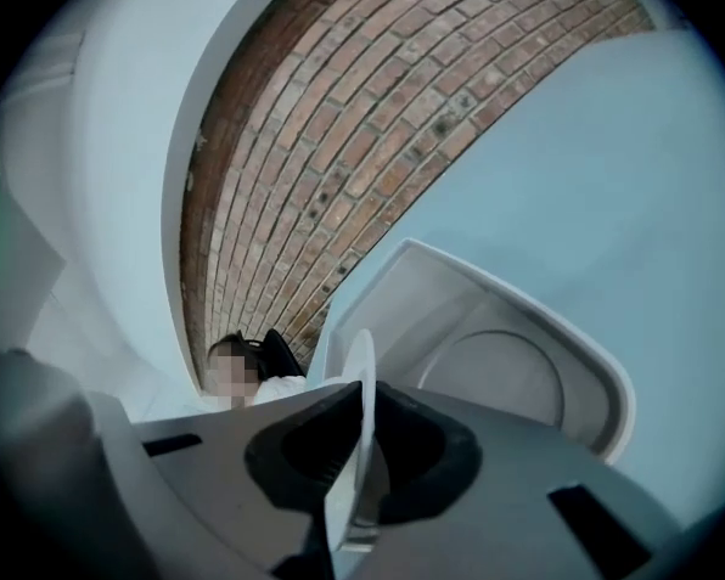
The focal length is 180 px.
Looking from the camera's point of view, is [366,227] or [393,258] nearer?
[393,258]

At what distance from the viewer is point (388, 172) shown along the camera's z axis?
43.2 cm

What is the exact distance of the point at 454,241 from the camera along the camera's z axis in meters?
0.224

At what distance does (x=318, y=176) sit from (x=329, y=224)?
141 millimetres

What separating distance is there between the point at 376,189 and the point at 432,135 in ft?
0.659

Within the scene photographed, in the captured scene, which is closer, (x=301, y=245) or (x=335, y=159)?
(x=335, y=159)

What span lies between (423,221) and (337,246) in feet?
1.022

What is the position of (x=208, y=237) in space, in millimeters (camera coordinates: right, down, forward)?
(-618, -211, 609)

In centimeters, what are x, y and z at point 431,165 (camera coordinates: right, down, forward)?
(17.4, -32.3, 40.6)

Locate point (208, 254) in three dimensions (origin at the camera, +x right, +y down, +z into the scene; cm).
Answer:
(-66.1, -15.3, 65.9)

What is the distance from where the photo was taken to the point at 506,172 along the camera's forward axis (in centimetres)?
19.3

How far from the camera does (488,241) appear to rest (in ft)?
0.557

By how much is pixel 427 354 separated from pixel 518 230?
0.484ft

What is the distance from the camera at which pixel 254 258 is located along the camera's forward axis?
0.647m

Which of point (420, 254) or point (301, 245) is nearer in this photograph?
point (420, 254)

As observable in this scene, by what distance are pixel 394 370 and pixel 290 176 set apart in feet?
1.814

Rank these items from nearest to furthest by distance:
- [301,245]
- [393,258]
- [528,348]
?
[528,348] → [393,258] → [301,245]

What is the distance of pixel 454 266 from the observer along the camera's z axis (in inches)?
6.57

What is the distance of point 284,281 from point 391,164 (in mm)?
553

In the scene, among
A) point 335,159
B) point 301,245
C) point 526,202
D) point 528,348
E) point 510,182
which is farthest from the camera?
point 301,245

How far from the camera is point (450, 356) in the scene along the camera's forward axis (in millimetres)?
122

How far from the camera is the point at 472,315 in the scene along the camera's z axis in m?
0.124

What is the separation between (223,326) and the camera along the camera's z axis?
3.162 ft
